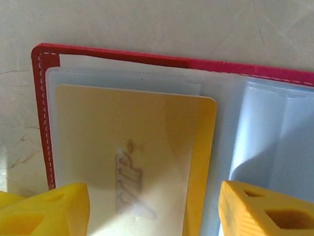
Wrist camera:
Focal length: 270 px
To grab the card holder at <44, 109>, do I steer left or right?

left

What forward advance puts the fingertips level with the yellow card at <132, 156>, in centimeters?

about 1.0 cm

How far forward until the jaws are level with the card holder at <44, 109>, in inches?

about 1.2 in

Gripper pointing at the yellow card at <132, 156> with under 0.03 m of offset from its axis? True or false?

true

